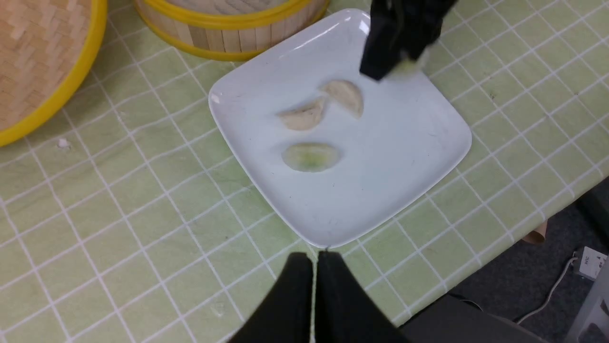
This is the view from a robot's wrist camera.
From this vantage point, how far off is pixel x=192, y=25? No need to be exact. -> 46 cm
Tell me the distance from the viewpoint to pixel x=101, y=179. No need to be exact. -> 46 cm
Would you say pixel x=127, y=127 sits under 20 cm away from the camera? -> No
How far apart, point to point, are pixel x=532, y=115 and pixel x=108, y=216? No need to be exact. -> 50 cm
From where this photo was taken, how far away is pixel x=395, y=210? No need to be exact. -> 46 cm
Along the viewing direction, how far away is pixel x=532, y=115? No need to be exact. -> 52 cm
